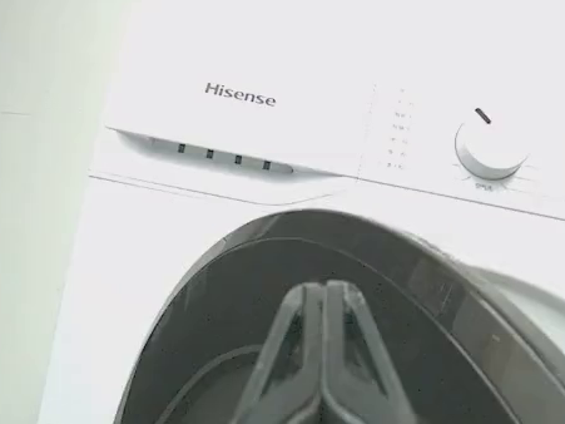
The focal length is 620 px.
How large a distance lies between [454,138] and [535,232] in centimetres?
9.5

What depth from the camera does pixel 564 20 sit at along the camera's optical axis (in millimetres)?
726

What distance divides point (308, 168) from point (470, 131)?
0.122m

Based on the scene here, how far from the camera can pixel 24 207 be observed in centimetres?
102.7

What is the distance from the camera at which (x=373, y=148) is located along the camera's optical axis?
0.462 m

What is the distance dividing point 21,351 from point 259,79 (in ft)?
2.440

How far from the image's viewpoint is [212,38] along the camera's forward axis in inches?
19.18

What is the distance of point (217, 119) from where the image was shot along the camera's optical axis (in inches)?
18.76

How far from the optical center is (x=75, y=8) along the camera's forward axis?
3.432ft

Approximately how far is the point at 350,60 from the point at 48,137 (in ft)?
2.331

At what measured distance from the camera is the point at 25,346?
39.71 inches

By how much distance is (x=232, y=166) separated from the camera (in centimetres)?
47.5

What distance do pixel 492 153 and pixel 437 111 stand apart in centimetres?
5.1

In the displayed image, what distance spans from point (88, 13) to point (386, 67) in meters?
0.732

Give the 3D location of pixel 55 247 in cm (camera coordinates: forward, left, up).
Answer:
(101.2, 36.4, -6.1)

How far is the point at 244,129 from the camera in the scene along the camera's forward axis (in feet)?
1.555

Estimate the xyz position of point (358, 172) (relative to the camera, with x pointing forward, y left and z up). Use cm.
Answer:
(46.7, -5.7, 2.9)

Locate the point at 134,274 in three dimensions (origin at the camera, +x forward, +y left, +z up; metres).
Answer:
(0.460, 0.109, -0.047)
